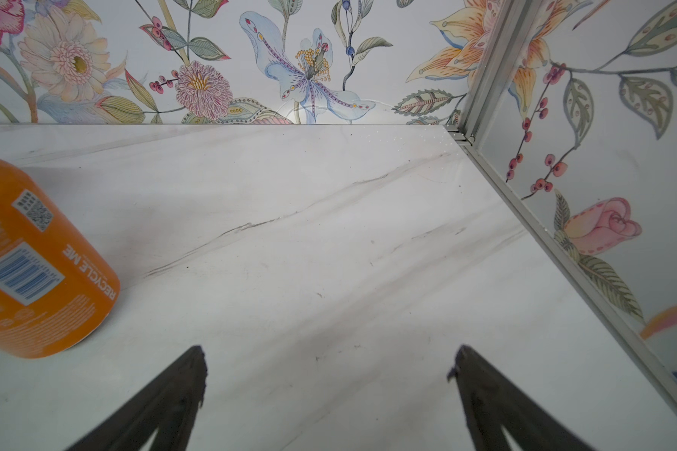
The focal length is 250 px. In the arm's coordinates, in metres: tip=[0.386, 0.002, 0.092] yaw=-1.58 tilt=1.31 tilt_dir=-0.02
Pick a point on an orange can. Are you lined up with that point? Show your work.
Orange can: at (45, 283)
Going straight down, the gripper lands at: (322, 419)
Gap right in the picture ≈ -0.152 m
Gap up in the picture ≈ 0.046 m
Picture right, in the arm's axes = (cos(yaw), sin(yaw)) = (cos(-1.58), sin(-1.58)) = (-0.009, -1.000)
Picture up, in the arm's axes = (-sin(yaw), cos(yaw)) = (1.000, -0.009)
Move = gap right × picture right + gap up × picture up = -0.152 × (-0.009, -1.000) + 0.046 × (1.000, -0.009) = (0.047, 0.152) m
New position = tip + move = (0.386, 0.002) + (0.047, 0.152) = (0.433, 0.154) m
Distance to move = √(0.047² + 0.152²) = 0.159 m
Lined up (within 0.02 m)? 0.159 ≥ 0.02, so no
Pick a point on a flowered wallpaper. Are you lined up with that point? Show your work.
Flowered wallpaper: at (591, 141)
Going straight down, the gripper lands at: (322, 419)
Gap right in the picture ≈ 0.290 m
Gap up in the picture ≈ 0.215 m
Picture right, in the arm's axes = (cos(yaw), sin(yaw)) = (cos(-1.58), sin(-1.58)) = (-0.009, -1.000)
Picture up, in the arm's axes = (-sin(yaw), cos(yaw)) = (1.000, -0.009)
Move = gap right × picture right + gap up × picture up = 0.290 × (-0.009, -1.000) + 0.215 × (1.000, -0.009) = (0.212, -0.292) m
New position = tip + move = (0.386, 0.002) + (0.212, -0.292) = (0.598, -0.290) m
Distance to move = √(0.212² + (-0.292)²) = 0.361 m
Lined up (within 0.02 m)? 0.361 ≥ 0.02, so no
